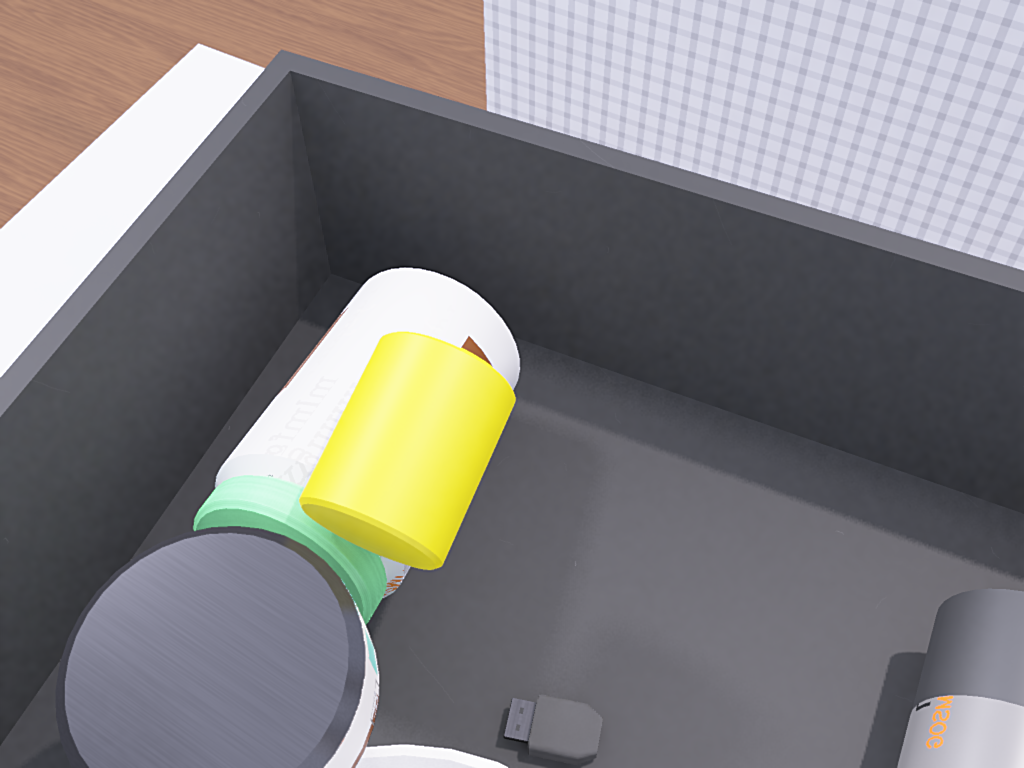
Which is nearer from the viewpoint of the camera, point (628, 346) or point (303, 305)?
point (628, 346)

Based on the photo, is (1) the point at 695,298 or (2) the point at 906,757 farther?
(1) the point at 695,298

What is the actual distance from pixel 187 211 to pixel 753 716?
0.879 ft

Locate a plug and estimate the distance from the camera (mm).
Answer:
(555, 728), 406 mm

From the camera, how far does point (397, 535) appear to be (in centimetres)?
33.1

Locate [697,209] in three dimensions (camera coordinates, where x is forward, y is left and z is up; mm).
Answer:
(412, -65, 61)

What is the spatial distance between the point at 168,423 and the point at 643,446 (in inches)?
7.44

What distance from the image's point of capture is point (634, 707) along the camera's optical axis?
421mm

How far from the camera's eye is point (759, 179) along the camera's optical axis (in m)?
0.97

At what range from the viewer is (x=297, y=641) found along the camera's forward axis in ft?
1.05

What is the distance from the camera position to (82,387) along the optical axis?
15.29 inches

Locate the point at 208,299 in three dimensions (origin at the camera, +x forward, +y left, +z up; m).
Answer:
(0.445, 0.115, 0.032)

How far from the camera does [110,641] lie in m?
0.32

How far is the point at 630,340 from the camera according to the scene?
0.48 meters

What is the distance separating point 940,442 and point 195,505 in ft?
0.96

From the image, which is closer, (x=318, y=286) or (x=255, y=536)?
(x=255, y=536)

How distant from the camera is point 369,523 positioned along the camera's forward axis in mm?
330

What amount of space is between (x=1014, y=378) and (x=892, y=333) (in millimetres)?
44
